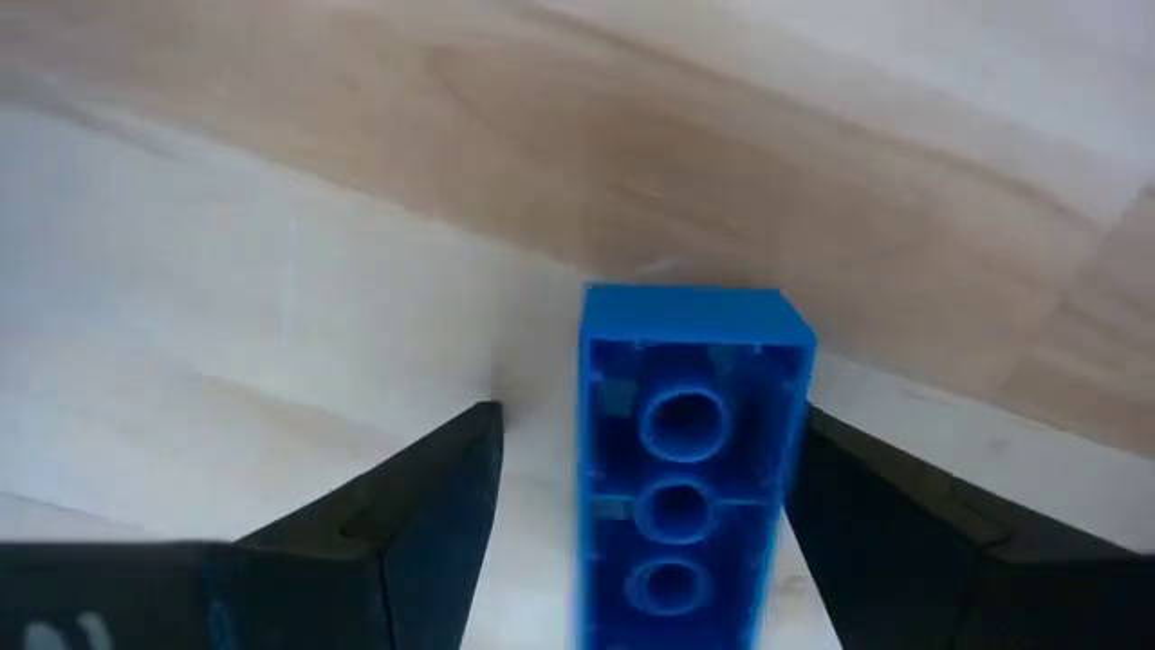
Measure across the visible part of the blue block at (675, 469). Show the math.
Physical size: about 3.1 cm
Opposite edges: (580, 466), (791, 473)
Size in pixels = sqrt((791 - 580)^2 + (473 - 466)^2) = 211 px
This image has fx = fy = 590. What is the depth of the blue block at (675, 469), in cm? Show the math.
Depth = focal length * physical size / size in pixels = 590 * 3.1 / 211 = 8.7 cm
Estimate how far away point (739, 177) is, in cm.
9.5
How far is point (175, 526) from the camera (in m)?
0.134
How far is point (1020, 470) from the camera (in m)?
0.115
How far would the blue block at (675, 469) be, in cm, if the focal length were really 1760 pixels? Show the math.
Depth = focal length * physical size / size in pixels = 1760 * 3.1 / 211 = 25.9 cm
